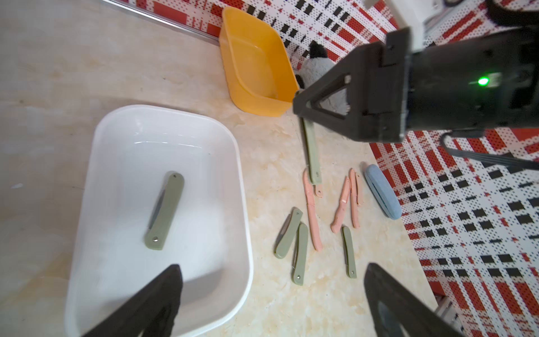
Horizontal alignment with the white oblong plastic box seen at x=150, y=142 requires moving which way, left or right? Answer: Left
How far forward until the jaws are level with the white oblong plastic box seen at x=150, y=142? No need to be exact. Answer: About 8 in
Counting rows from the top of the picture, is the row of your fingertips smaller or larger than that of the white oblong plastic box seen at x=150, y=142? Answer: Larger
